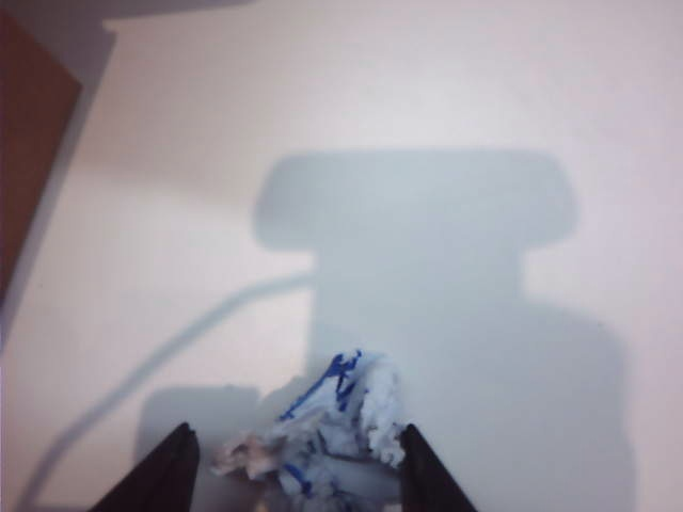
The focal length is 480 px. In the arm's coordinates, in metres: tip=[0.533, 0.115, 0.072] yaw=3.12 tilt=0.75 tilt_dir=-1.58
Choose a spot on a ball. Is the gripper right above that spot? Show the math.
Ball: at (332, 436)
Spot straight below the gripper: (309, 430)
Offset right in the image ≈ 0.005 m
Offset up in the image ≈ -0.001 m
Image right, in the arm's axes = (cos(yaw), sin(yaw)) = (cos(3.12), sin(3.12)) = (-1.000, 0.022)
Image up, in the arm's axes = (-sin(yaw), cos(yaw)) = (-0.022, -1.000)
Move = offset right · image right + offset up · image up = 0.005 · (-1.000, 0.022) + (-0.001) · (-0.022, -1.000) = (-0.005, 0.001) m
Target = tip + move = (0.533, 0.115) + (-0.005, 0.001) = (0.528, 0.116) m
Length of the move = √((-0.005)² + 0.001²) = 0.005 m
Lined up (within 0.02 m)? 0.005 < 0.02, so yes
